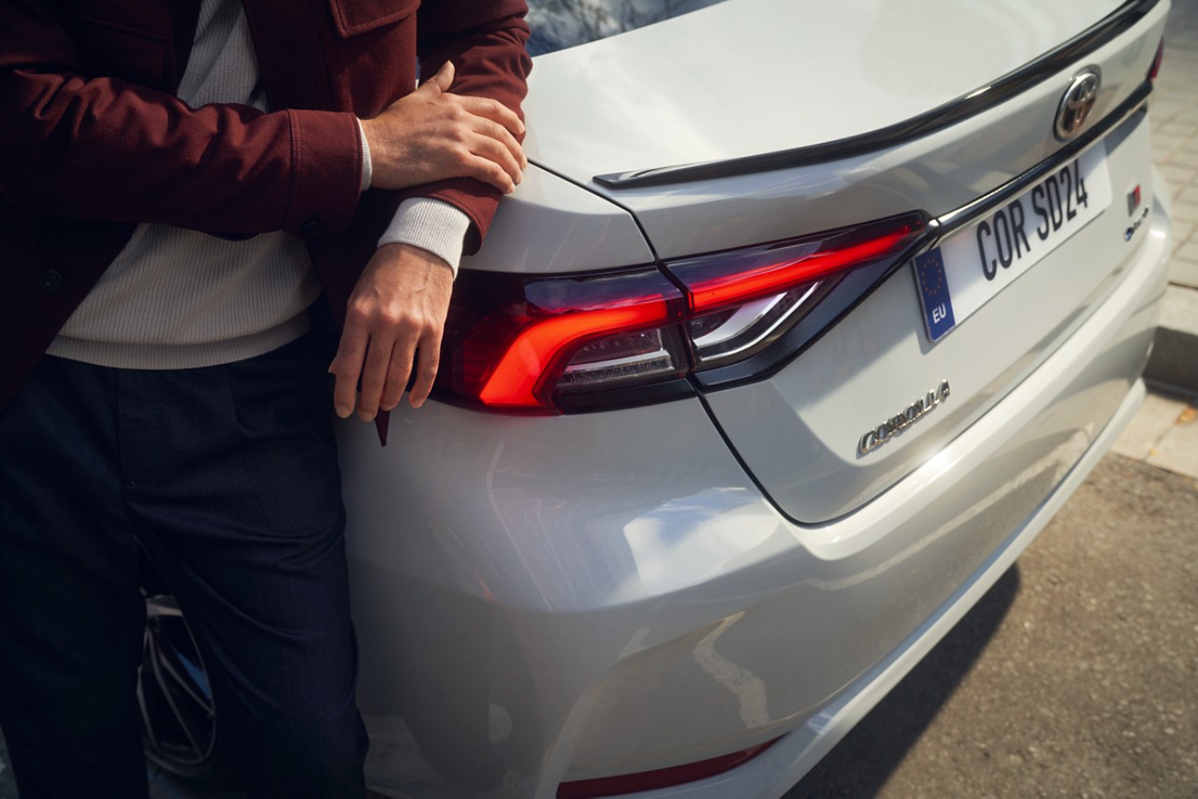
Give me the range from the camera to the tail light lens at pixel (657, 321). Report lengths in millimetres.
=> 1711 mm
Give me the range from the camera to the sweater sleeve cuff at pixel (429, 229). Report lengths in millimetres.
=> 1684 mm
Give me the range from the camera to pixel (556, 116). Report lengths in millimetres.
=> 1830 mm
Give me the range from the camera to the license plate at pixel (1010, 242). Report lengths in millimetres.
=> 1998 mm
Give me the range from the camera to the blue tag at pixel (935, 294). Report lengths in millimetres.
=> 1896 mm
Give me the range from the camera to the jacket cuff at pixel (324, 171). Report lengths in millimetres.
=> 1650 mm
